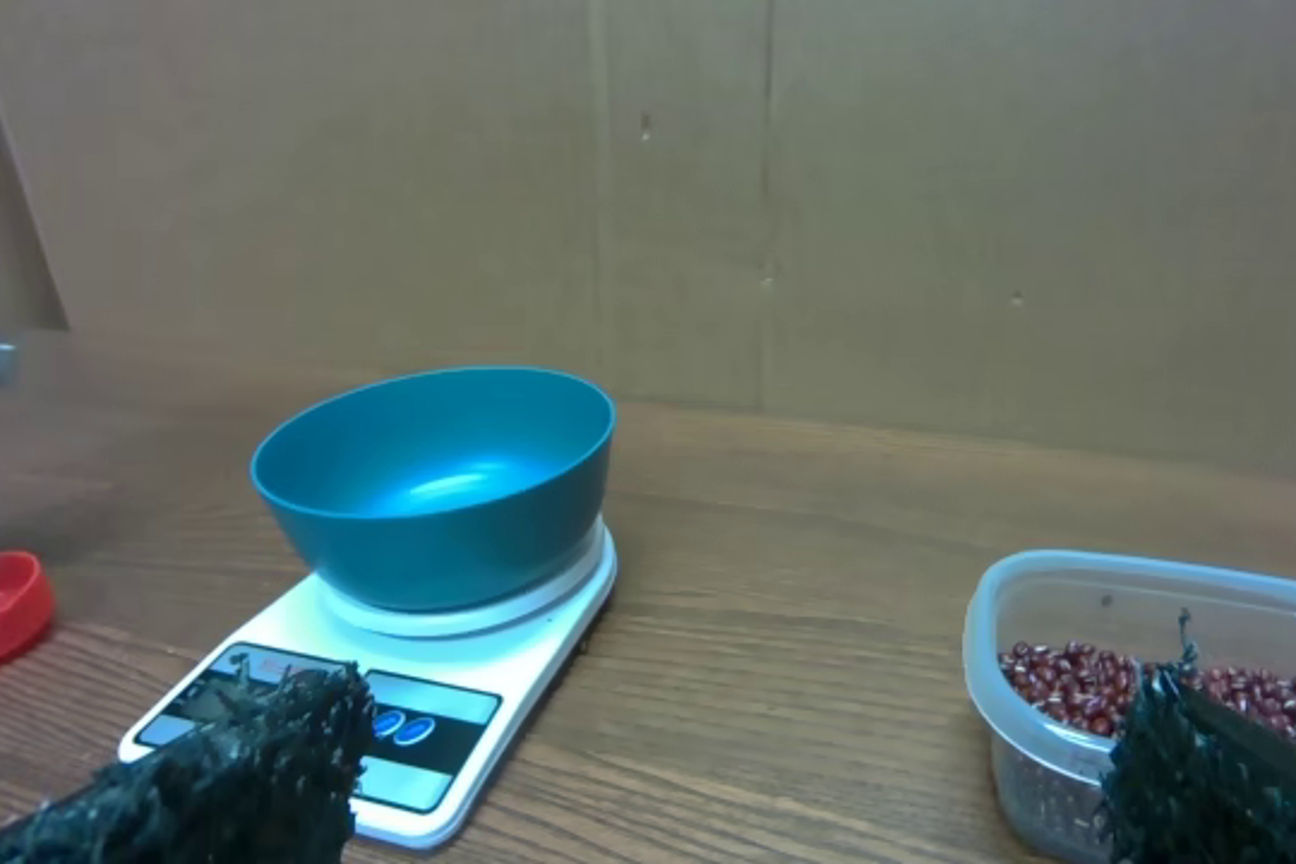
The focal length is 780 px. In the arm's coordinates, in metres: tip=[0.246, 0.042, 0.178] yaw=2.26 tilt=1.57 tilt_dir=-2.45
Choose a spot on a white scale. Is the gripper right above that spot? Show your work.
White scale: pixel (519, 680)
Spot straight below the gripper: below the picture
Offset right in the picture: about -0.098 m
Offset up in the picture: about 0.187 m
Picture right, in the arm's axes = (cos(yaw), sin(yaw)) = (cos(2.26), sin(2.26)) = (-0.636, 0.772)
Picture up, in the arm's axes = (-sin(yaw), cos(yaw)) = (-0.772, -0.636)
Move = offset right * picture right + offset up * picture up = -0.098 * (-0.636, 0.772) + 0.187 * (-0.772, -0.636) = (-0.082, -0.195) m
Goal = tip + move = (0.246, 0.042) + (-0.082, -0.195) = (0.164, -0.153) m
Length of the move = sqrt((-0.082)^2 + (-0.195)^2) = 0.212 m
Lined up (within 0.02 m)? 0.212 >= 0.02, so no
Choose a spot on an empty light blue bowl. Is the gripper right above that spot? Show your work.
Empty light blue bowl: pixel (438, 481)
Spot straight below the gripper: below the picture
Offset right in the picture: about -0.180 m
Offset up in the picture: about 0.321 m
Picture right, in the arm's axes = (cos(yaw), sin(yaw)) = (cos(2.26), sin(2.26)) = (-0.636, 0.772)
Picture up, in the arm's axes = (-sin(yaw), cos(yaw)) = (-0.772, -0.636)
Move = offset right * picture right + offset up * picture up = -0.180 * (-0.636, 0.772) + 0.321 * (-0.772, -0.636) = (-0.133, -0.343) m
Goal = tip + move = (0.246, 0.042) + (-0.133, -0.343) = (0.113, -0.301) m
Length of the move = sqrt((-0.133)^2 + (-0.343)^2) = 0.368 m
Lined up (within 0.02 m)? 0.368 >= 0.02, so no
